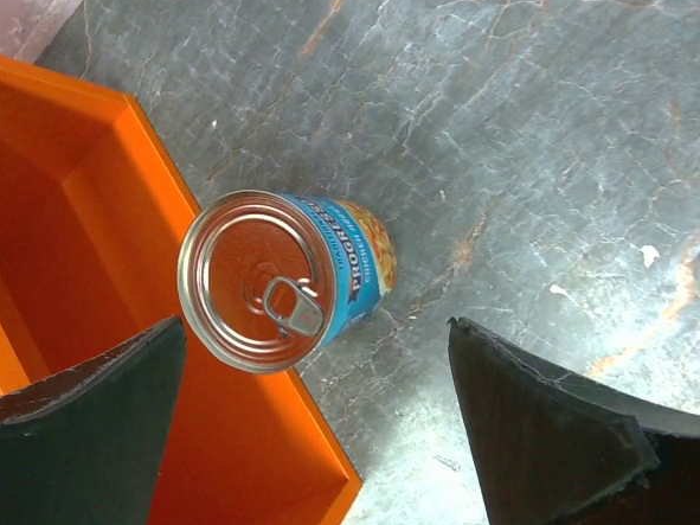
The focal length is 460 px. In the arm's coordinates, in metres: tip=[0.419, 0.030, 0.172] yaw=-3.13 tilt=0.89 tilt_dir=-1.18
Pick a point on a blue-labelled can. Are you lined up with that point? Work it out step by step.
Blue-labelled can: at (280, 271)
Going straight down, the gripper lands at: (421, 290)
Offset right in the picture ≈ -0.042 m
Offset up in the picture ≈ 0.016 m
Picture right, in the arm's axes = (cos(yaw), sin(yaw)) = (cos(-3.13), sin(-3.13)) = (-1.000, -0.012)
Picture up, in the arm's axes = (-sin(yaw), cos(yaw)) = (0.012, -1.000)
Move = offset right * picture right + offset up * picture up = -0.042 * (-1.000, -0.012) + 0.016 * (0.012, -1.000) = (0.042, -0.015) m
Goal = tip + move = (0.419, 0.030) + (0.042, -0.015) = (0.461, 0.015) m
Distance to move = sqrt(0.042^2 + (-0.015)^2) = 0.045 m
Lined up (within 0.02 m)? 0.045 >= 0.02, so no
